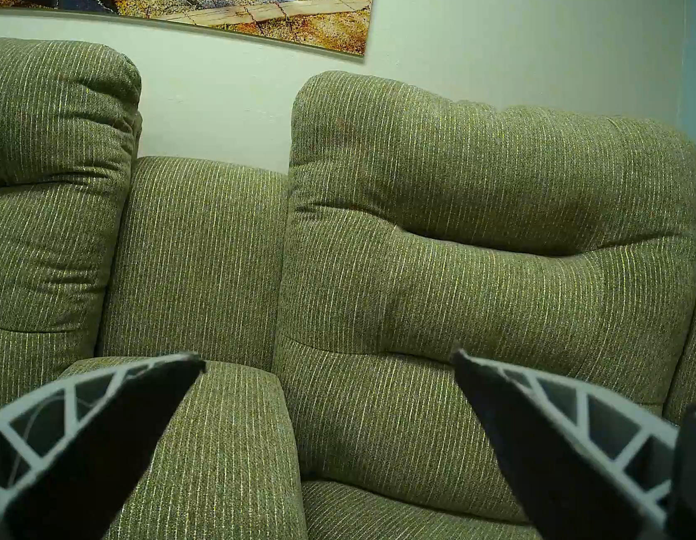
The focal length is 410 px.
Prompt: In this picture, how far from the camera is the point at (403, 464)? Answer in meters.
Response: 0.586 meters

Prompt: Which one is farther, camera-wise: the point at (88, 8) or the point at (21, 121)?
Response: the point at (88, 8)

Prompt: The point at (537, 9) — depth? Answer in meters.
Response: 1.044 meters

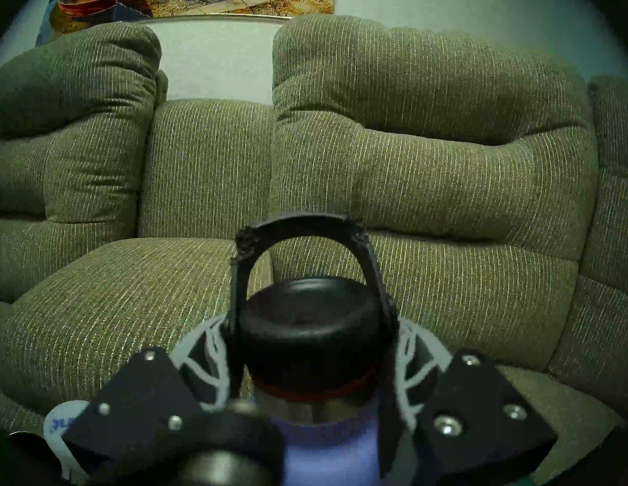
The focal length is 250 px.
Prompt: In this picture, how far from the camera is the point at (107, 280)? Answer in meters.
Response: 0.261 meters

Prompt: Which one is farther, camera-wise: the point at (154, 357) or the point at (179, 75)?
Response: the point at (179, 75)

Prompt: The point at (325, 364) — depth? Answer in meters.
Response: 0.076 meters

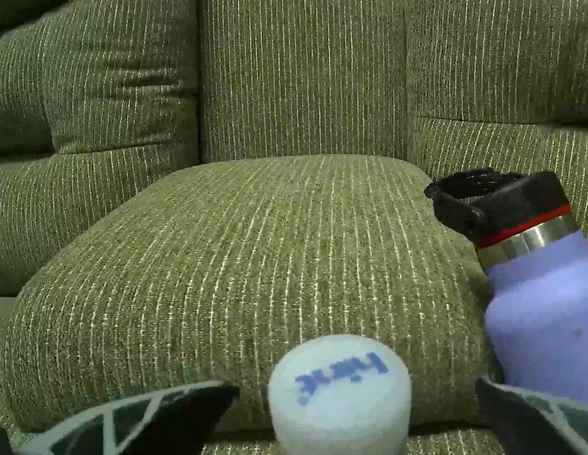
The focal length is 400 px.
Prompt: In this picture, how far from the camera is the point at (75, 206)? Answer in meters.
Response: 0.496 meters

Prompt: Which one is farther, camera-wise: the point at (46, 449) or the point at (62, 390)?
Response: the point at (62, 390)

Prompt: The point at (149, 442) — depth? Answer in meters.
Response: 0.076 meters

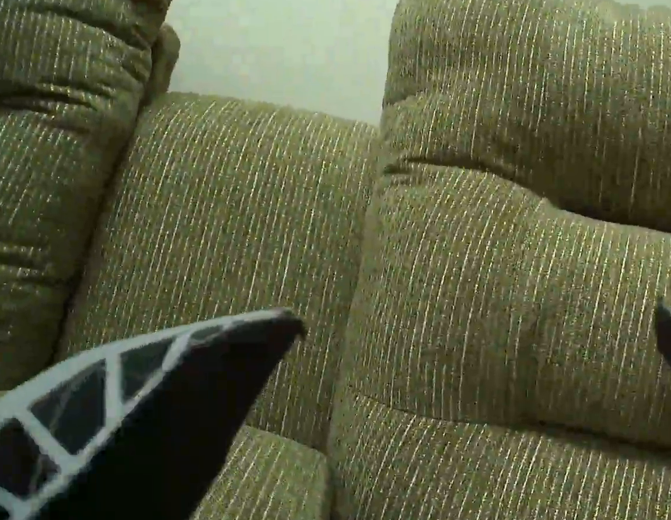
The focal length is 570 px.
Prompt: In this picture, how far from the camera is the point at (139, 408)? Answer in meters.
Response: 0.083 meters

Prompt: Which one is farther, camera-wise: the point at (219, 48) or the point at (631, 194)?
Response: the point at (219, 48)

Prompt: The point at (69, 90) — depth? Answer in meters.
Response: 0.594 meters

